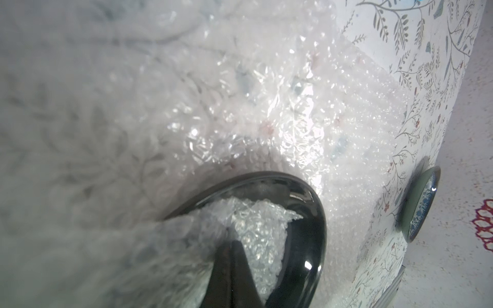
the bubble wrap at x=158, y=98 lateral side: left
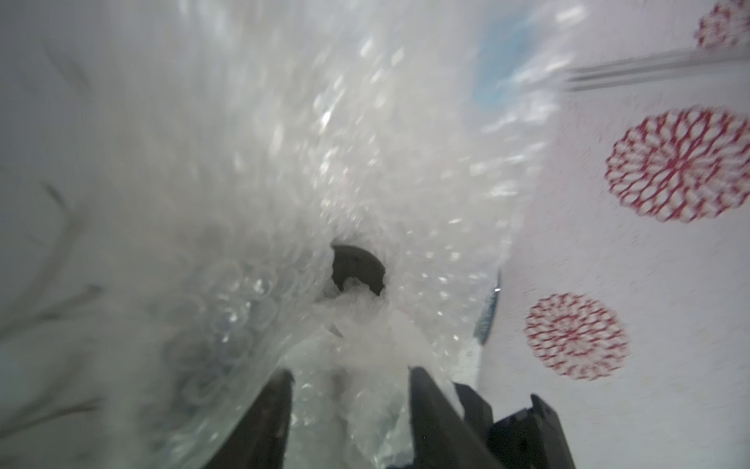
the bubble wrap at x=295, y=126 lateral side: left
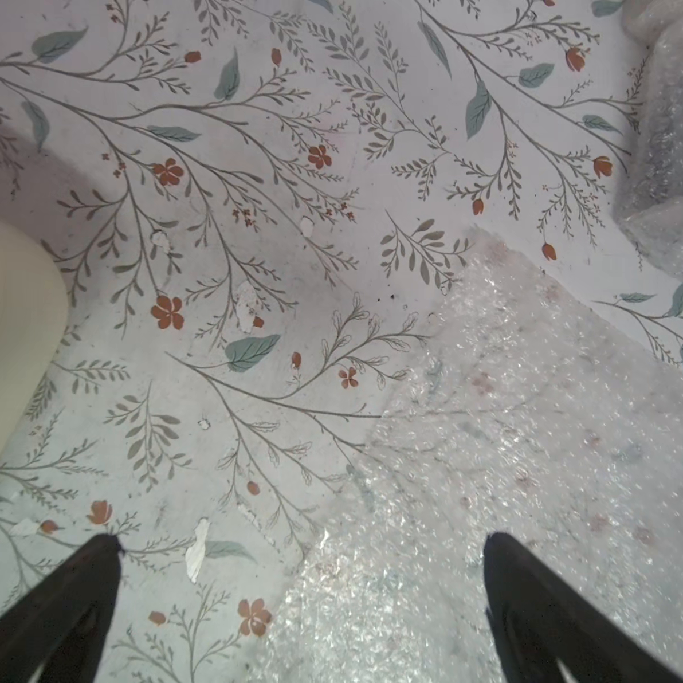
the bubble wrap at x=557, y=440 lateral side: right
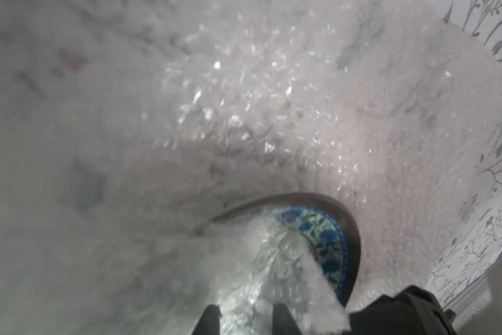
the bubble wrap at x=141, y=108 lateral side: left
